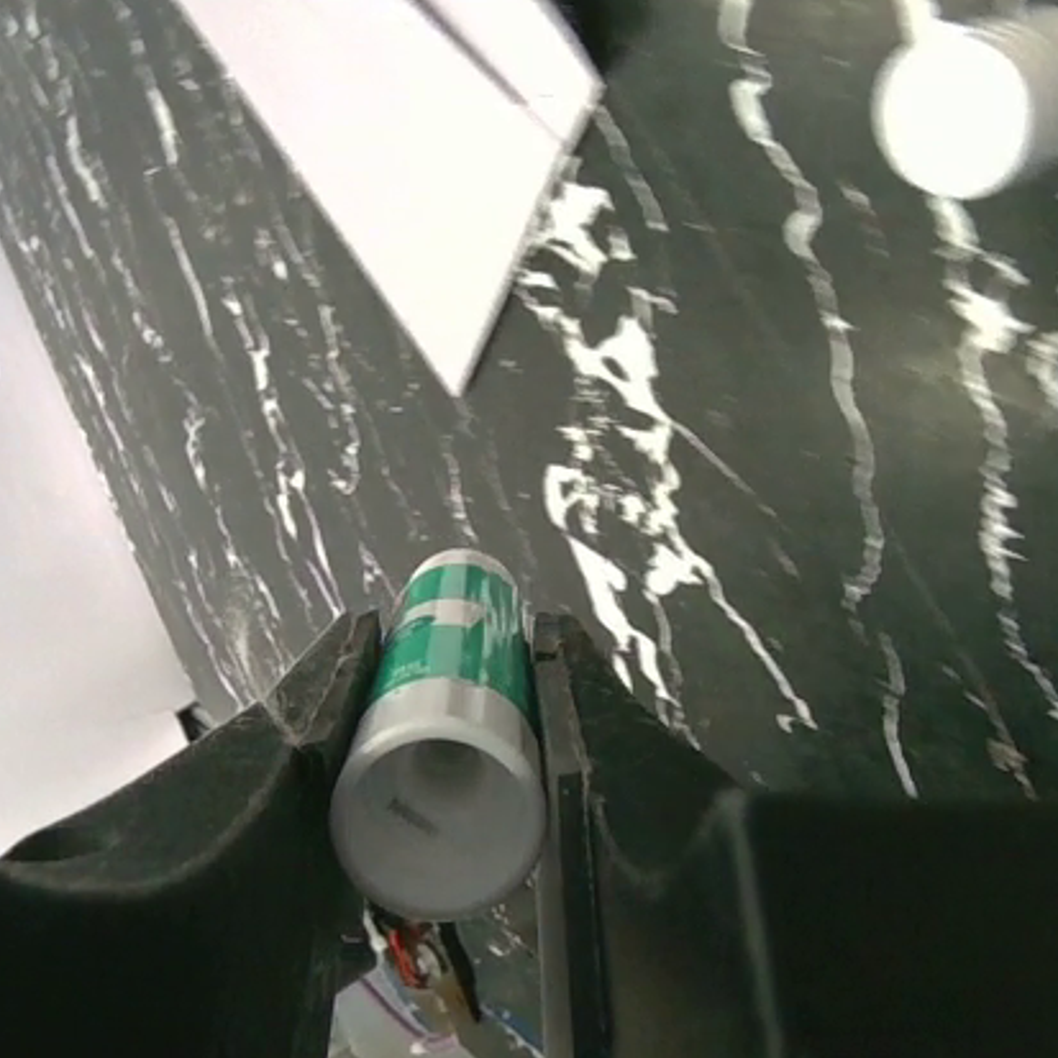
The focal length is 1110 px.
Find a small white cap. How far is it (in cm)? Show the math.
Position in the image: (997, 96)
Edge pixels: (964, 27), (1034, 172)
Size in the image = √((1034 - 964)² + (172 - 27)²) = 161 px
True size ≈ 1.9 cm
Depth = focal length × true size / size in the image = 1110 × 1.9 / 161 = 13.1 cm
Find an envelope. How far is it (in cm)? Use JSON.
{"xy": [380, 26], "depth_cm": 26.1}
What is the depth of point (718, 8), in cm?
18.5
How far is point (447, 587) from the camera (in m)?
0.149
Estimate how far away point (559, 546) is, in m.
0.299
